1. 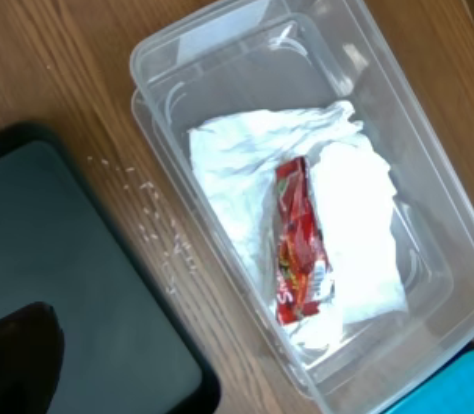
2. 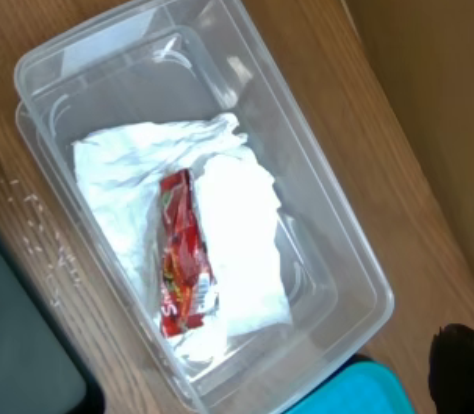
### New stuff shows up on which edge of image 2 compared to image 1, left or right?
right

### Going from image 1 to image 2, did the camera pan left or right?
right

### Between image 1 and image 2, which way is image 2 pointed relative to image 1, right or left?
right

